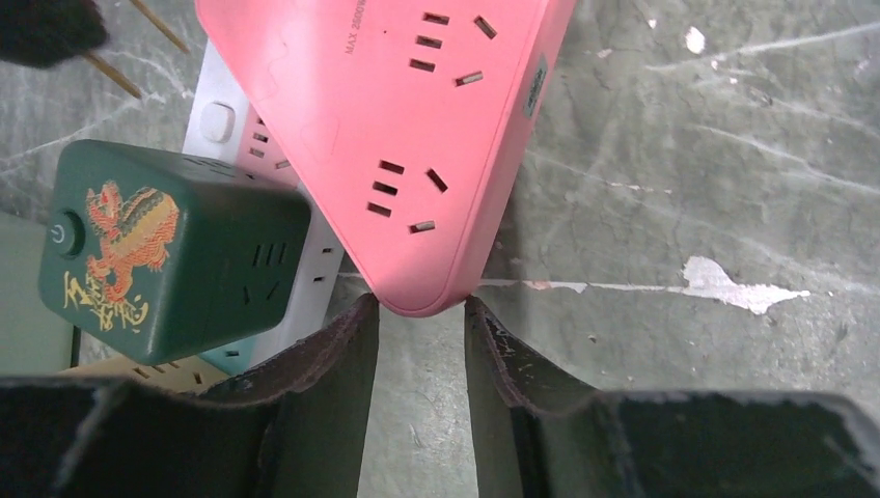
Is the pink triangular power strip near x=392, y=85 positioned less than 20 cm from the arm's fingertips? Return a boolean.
True

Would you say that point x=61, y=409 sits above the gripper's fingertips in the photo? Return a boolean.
False

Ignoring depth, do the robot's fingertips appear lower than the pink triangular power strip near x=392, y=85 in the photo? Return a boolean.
True

